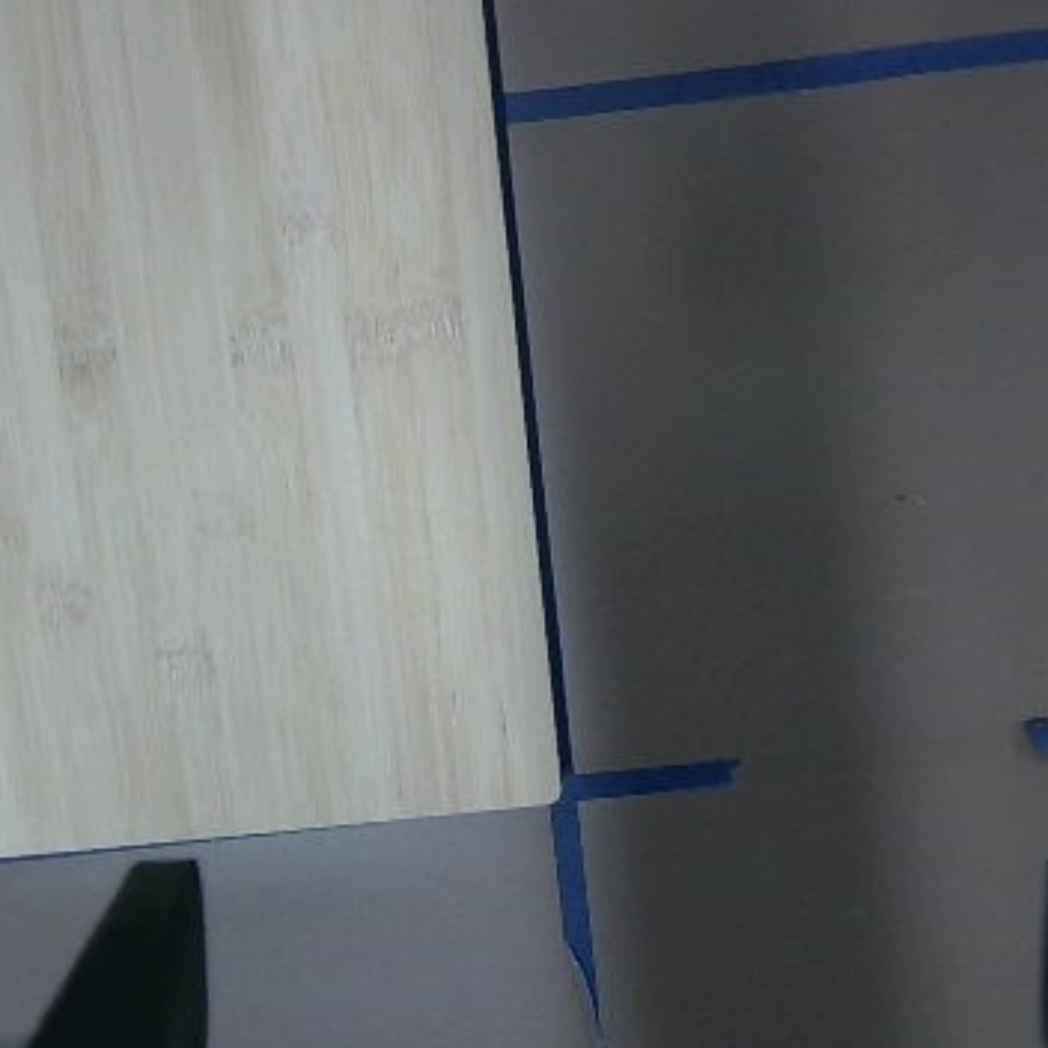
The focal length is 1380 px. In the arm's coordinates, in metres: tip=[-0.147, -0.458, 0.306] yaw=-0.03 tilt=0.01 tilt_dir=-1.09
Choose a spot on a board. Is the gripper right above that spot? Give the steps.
Board: at (123, 141)
Spot straight below the gripper: (544, 456)
Offset right in the image ≈ -0.134 m
Offset up in the image ≈ 0.108 m
Image right, in the arm's axes = (cos(yaw), sin(yaw)) = (cos(-0.03), sin(-0.03)) = (1.000, -0.030)
Image up, in the arm's axes = (-sin(yaw), cos(yaw)) = (0.030, 1.000)
Move = offset right * image right + offset up * image up = -0.134 * (1.000, -0.030) + 0.108 * (0.030, 1.000) = (-0.131, 0.112) m
New position = tip + move = (-0.147, -0.458) + (-0.131, 0.112) = (-0.278, -0.346) m
Length of the move = sqrt((-0.131)^2 + 0.112^2) = 0.172 m
Lined up (within 0.02 m)? 0.172 >= 0.02, so no
